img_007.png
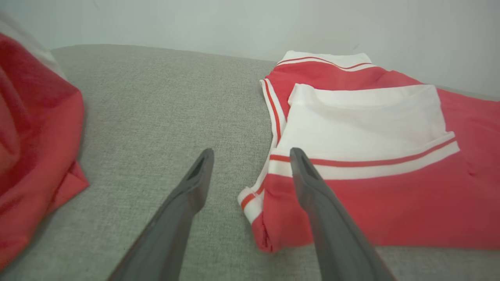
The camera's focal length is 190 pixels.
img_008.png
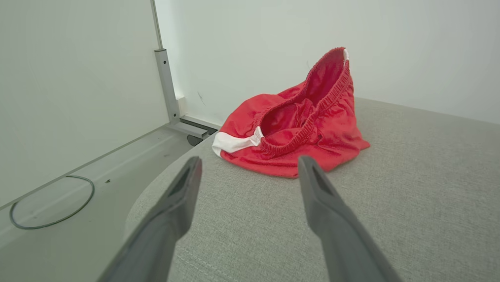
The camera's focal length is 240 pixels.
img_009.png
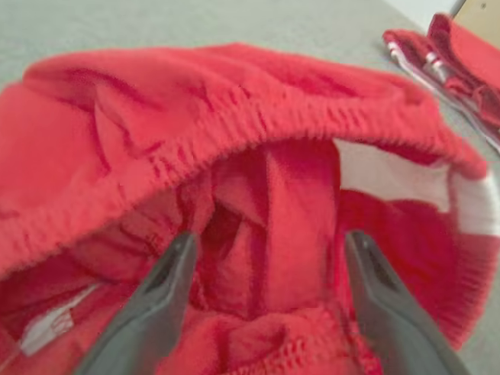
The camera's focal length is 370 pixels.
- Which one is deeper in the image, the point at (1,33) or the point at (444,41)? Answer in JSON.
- {"value": "point at (444,41)"}
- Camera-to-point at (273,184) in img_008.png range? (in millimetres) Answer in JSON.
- {"value_mm": 289}
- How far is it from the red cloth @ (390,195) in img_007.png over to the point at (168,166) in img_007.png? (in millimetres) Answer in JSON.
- {"value_mm": 167}
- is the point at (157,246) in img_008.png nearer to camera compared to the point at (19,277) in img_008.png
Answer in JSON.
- {"value": true}
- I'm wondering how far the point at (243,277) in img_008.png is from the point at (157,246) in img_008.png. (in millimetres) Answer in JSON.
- {"value_mm": 175}
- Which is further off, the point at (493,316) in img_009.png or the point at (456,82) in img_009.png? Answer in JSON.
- {"value": "point at (456,82) in img_009.png"}
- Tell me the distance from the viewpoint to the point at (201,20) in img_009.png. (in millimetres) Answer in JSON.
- {"value_mm": 309}
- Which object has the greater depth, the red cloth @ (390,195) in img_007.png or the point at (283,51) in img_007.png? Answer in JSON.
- {"value": "point at (283,51) in img_007.png"}
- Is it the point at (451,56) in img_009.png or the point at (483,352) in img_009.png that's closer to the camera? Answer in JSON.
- {"value": "point at (483,352) in img_009.png"}
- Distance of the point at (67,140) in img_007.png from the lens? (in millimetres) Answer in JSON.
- {"value_mm": 129}
